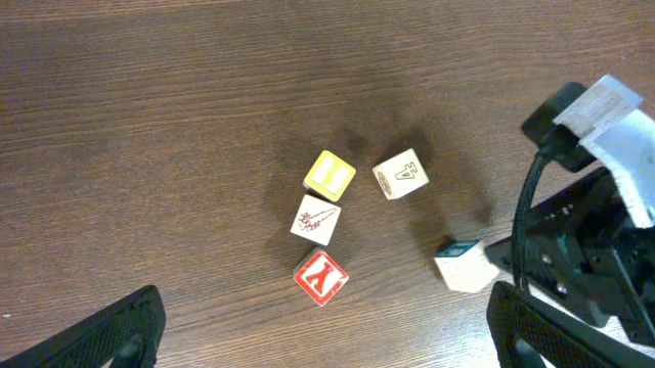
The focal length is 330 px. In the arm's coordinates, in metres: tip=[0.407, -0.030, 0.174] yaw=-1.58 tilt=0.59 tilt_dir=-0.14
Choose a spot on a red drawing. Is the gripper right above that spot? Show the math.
Red drawing: pixel (315, 219)
Going straight down, the gripper lands at: (308, 254)
Offset right in the image ≈ 0.005 m
Offset up in the image ≈ 0.027 m
Image right, in the arm's axes = (cos(yaw), sin(yaw)) = (cos(-1.58), sin(-1.58)) = (-0.009, -1.000)
Image up, in the arm's axes = (-sin(yaw), cos(yaw)) = (1.000, -0.009)
Move = offset right · image right + offset up · image up = 0.005 · (-0.009, -1.000) + 0.027 · (1.000, -0.009) = (0.027, -0.005) m
Target = tip + move = (0.407, -0.030) + (0.027, -0.005) = (0.434, -0.035) m
Length of the move = √(0.027² + (-0.005)²) = 0.027 m
Lined up (within 0.02 m)? 0.027 ≥ 0.02, so no
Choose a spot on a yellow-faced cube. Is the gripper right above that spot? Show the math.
Yellow-faced cube: pixel (330, 174)
Going straight down, the gripper lands at: (308, 254)
Offset right in the image ≈ 0.015 m
Offset up in the image ≈ 0.061 m
Image right, in the arm's axes = (cos(yaw), sin(yaw)) = (cos(-1.58), sin(-1.58)) = (-0.009, -1.000)
Image up, in the arm's axes = (-sin(yaw), cos(yaw)) = (1.000, -0.009)
Move = offset right · image right + offset up · image up = 0.015 · (-0.009, -1.000) + 0.061 · (1.000, -0.009) = (0.061, -0.016) m
Target = tip + move = (0.407, -0.030) + (0.061, -0.016) = (0.468, -0.046) m
Length of the move = √(0.061² + (-0.016)²) = 0.063 m
Lined up (within 0.02 m)? 0.063 ≥ 0.02, so no
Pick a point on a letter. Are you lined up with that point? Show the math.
Letter: pixel (399, 174)
Going straight down, the gripper lands at: (308, 254)
Offset right in the image ≈ 0.069 m
Offset up in the image ≈ 0.063 m
Image right, in the arm's axes = (cos(yaw), sin(yaw)) = (cos(-1.58), sin(-1.58)) = (-0.009, -1.000)
Image up, in the arm's axes = (-sin(yaw), cos(yaw)) = (1.000, -0.009)
Move = offset right · image right + offset up · image up = 0.069 · (-0.009, -1.000) + 0.063 · (1.000, -0.009) = (0.062, -0.070) m
Target = tip + move = (0.407, -0.030) + (0.062, -0.070) = (0.469, -0.100) m
Length of the move = √(0.062² + (-0.070)²) = 0.094 m
Lined up (within 0.02 m)? 0.094 ≥ 0.02, so no
